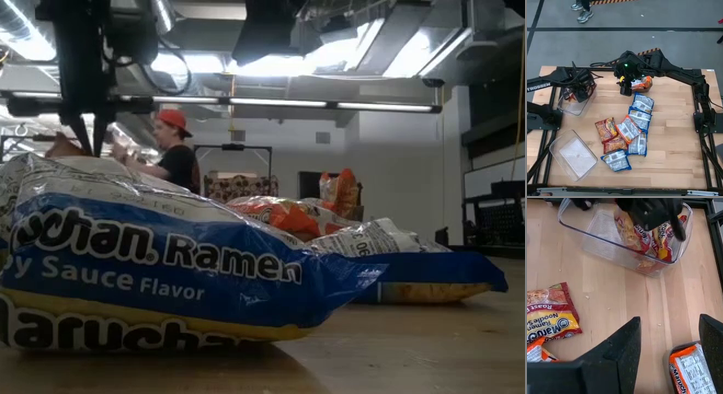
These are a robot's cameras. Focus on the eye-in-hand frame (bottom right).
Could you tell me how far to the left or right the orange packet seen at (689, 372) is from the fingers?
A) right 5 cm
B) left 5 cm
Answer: A
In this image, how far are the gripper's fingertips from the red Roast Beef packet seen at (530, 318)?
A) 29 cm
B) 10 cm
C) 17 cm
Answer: A
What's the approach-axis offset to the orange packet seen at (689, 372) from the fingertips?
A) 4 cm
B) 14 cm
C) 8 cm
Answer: B
